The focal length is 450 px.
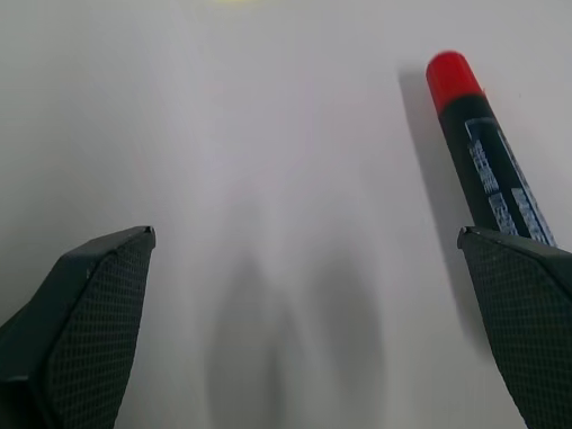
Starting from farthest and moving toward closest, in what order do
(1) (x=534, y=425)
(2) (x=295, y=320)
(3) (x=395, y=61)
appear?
1. (3) (x=395, y=61)
2. (2) (x=295, y=320)
3. (1) (x=534, y=425)

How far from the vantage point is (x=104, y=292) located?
72 mm

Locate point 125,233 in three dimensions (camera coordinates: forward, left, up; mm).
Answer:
(91, 33, -4)

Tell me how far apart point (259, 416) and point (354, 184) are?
0.09m

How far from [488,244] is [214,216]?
3.68 inches

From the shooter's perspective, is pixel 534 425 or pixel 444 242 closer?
pixel 534 425

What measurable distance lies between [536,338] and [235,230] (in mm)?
100

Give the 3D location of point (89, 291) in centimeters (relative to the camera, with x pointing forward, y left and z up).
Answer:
(6.6, 3.0, -1.2)

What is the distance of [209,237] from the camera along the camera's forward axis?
152mm

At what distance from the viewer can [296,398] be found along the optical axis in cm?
12.2

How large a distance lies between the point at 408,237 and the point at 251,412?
74 mm

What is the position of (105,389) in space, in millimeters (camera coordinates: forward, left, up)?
(71, 29, -28)

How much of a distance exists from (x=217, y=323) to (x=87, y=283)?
2.82 inches

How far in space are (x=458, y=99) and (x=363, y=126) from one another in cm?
3.8

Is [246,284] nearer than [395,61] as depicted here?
Yes

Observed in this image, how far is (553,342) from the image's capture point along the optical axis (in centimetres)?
7.0

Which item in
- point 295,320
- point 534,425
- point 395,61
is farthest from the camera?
point 395,61

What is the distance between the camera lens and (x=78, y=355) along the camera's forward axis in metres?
0.06

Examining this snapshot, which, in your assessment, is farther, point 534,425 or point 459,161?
point 459,161

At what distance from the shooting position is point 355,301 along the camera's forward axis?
138mm

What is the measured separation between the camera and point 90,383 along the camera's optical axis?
66mm

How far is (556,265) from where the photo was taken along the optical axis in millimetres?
73

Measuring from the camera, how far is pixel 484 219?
14.8 centimetres
